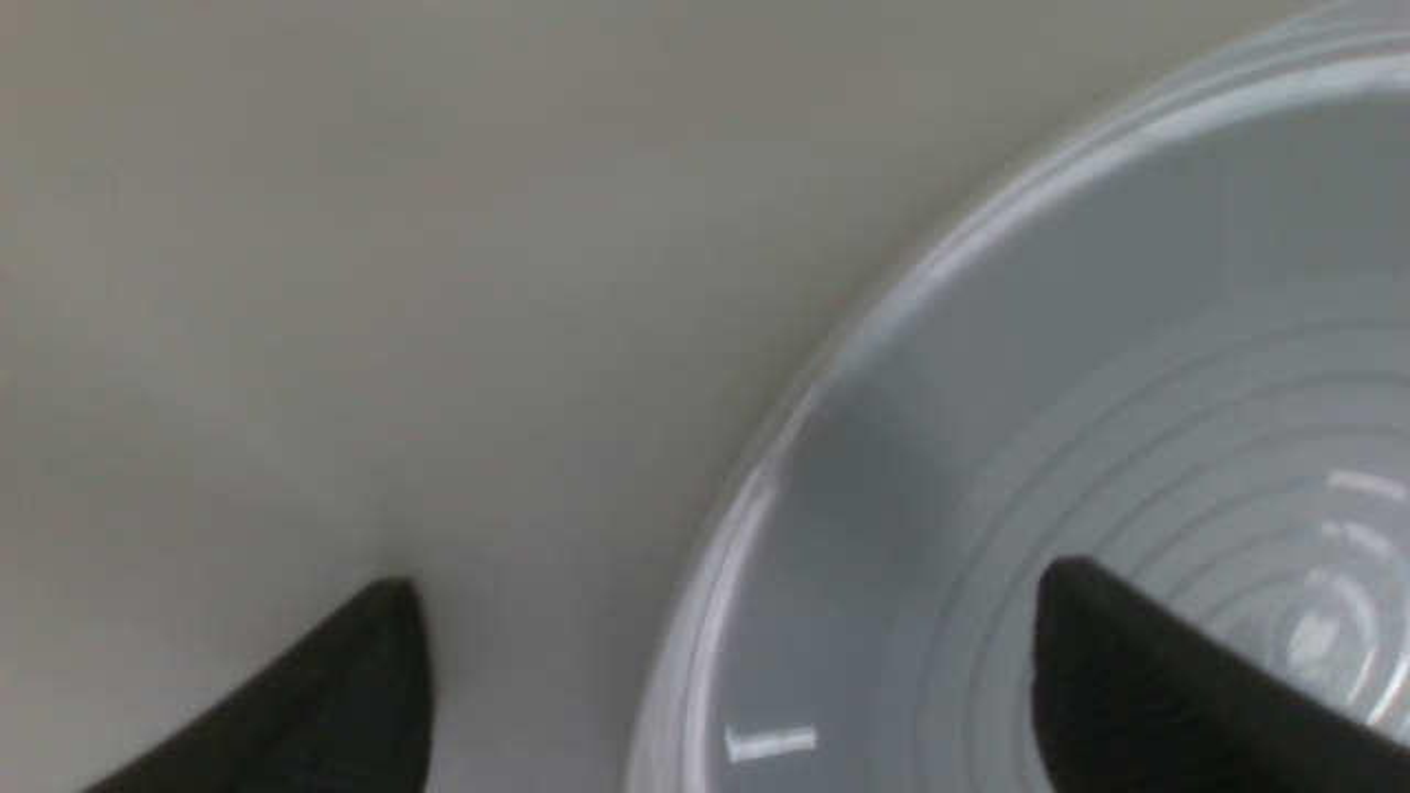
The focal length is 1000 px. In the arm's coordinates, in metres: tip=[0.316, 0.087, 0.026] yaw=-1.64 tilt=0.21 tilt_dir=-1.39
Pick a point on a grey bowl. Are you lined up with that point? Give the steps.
Grey bowl: pixel (1146, 397)
Going straight down, the gripper lands at: (717, 611)
Error right in the image ≈ 0.057 m
Error up in the image ≈ 0.024 m
Image right, in the arm's axes = (cos(yaw), sin(yaw)) = (cos(-1.64), sin(-1.64)) = (-0.069, -0.998)
Image up, in the arm's axes = (-sin(yaw), cos(yaw)) = (0.998, -0.069)
Move = error right × image right + error up × image up = 0.057 × (-0.069, -0.998) + 0.024 × (0.998, -0.069) = (0.020, -0.059) m
New position = tip + move = (0.316, 0.087) + (0.020, -0.059) = (0.336, 0.028) m
Distance to move = √(0.020² + (-0.059)²) = 0.062 m
Lined up (within 0.02 m)? 0.062 ≥ 0.02, so no
